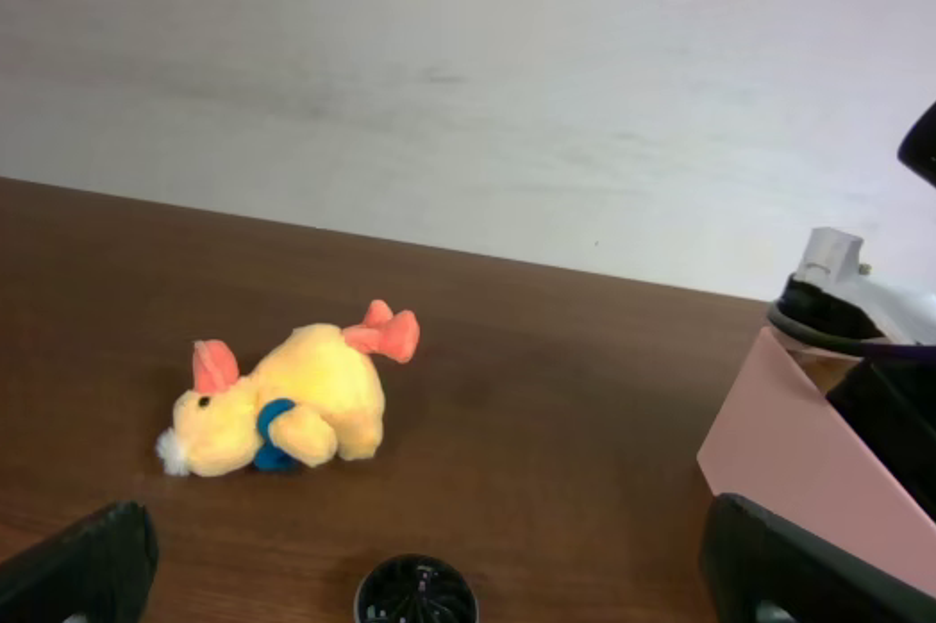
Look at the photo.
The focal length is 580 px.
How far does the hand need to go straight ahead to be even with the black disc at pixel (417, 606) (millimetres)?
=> 91
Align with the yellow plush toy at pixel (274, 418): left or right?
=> left
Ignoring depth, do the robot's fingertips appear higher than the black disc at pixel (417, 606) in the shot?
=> yes
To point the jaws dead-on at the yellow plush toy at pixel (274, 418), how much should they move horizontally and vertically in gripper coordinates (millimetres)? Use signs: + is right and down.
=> [-82, 105]
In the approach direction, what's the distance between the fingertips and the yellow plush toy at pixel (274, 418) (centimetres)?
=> 17.7
